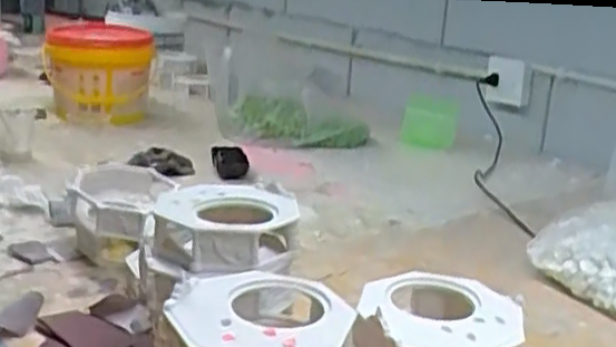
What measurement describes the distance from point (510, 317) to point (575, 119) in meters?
1.000

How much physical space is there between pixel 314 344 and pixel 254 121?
93.0 centimetres

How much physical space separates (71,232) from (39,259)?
0.242 feet

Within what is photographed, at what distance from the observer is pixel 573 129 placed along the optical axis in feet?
4.758

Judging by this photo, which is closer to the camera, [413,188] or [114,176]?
[114,176]

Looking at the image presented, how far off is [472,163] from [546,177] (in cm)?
14.3

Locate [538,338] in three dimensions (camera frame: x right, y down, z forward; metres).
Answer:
(0.225, 0.161, 0.743)

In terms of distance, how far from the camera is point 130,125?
56.69 inches

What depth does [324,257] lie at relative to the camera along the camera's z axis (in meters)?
0.887

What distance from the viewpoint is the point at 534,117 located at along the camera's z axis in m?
1.475

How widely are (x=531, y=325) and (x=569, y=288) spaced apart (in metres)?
0.095

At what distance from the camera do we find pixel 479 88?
1.520 metres

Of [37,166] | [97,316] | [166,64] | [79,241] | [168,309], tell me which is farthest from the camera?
[166,64]

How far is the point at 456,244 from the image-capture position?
932 mm

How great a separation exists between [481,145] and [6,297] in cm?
98.6

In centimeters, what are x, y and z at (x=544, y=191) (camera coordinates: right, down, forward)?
(37.7, 2.8, 121.8)

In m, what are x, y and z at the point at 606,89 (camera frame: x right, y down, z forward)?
(0.561, -0.157, 1.434)

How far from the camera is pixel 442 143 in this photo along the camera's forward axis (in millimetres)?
1493

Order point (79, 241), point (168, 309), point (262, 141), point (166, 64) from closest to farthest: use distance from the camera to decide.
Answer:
point (168, 309), point (79, 241), point (262, 141), point (166, 64)

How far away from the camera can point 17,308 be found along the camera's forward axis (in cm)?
67.5

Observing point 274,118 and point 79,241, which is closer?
point 79,241

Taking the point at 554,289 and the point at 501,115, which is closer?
the point at 554,289

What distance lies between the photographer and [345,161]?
130.1 centimetres
